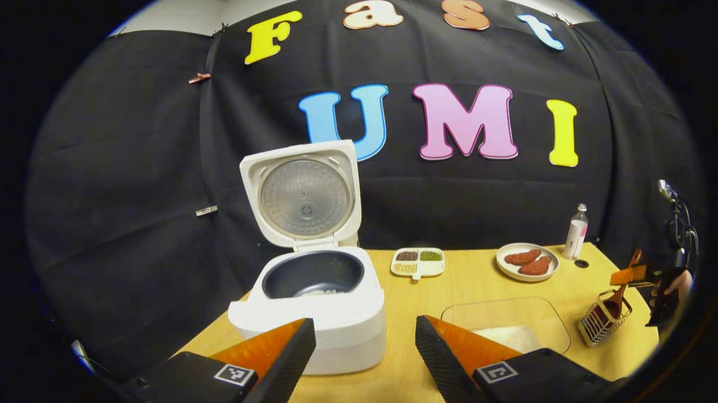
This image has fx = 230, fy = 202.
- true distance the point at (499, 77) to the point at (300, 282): 92.8 cm
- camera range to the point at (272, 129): 79.9 cm
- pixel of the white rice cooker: (322, 305)
